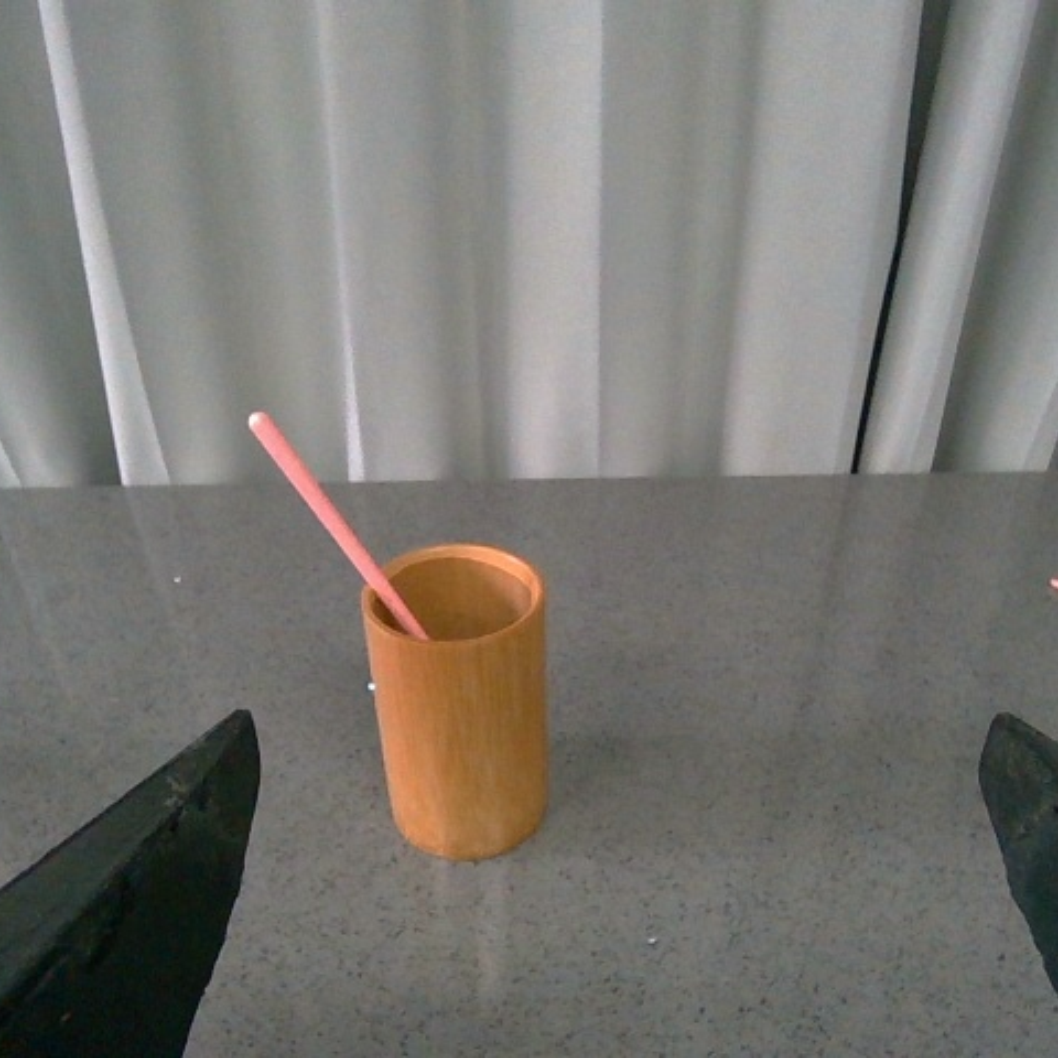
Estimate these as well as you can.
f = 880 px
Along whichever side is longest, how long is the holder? About 0.145 m.
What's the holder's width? About 0.074 m.
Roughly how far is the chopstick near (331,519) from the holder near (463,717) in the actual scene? About 0.097 m.
